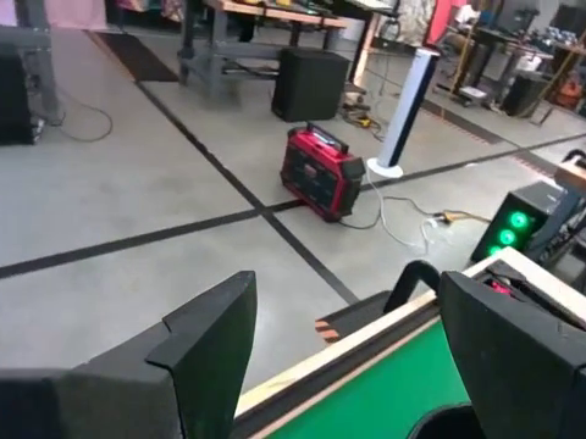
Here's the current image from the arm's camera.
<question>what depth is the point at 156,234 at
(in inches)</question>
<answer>78.0</answer>
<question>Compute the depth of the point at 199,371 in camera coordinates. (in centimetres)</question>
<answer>6.7</answer>
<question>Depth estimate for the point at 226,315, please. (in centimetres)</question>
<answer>7.9</answer>
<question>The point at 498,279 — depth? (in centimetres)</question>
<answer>70.0</answer>
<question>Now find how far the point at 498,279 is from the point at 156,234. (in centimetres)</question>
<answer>165.1</answer>
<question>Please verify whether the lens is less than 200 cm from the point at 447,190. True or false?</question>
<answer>false</answer>
